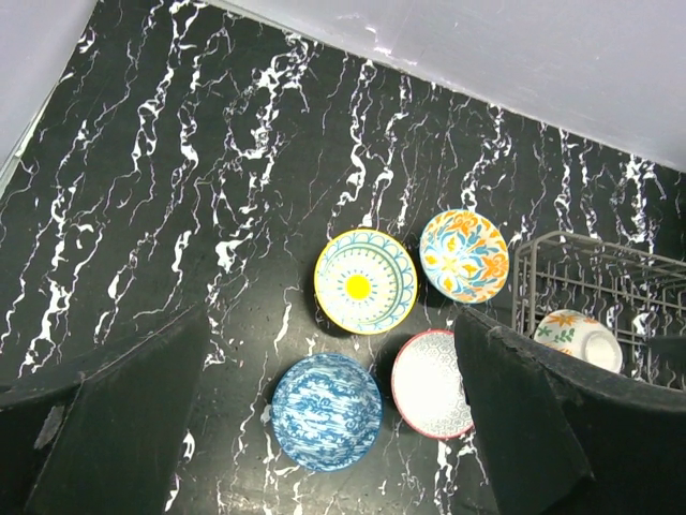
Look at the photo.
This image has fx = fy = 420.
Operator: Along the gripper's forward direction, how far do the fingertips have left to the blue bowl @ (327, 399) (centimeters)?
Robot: 10.8
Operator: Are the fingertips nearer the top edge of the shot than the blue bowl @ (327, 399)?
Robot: yes
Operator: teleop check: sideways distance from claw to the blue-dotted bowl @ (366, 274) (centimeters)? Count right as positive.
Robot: 3.8
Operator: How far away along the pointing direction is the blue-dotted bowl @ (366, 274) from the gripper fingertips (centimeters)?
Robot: 24.7
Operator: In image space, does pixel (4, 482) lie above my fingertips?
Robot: no
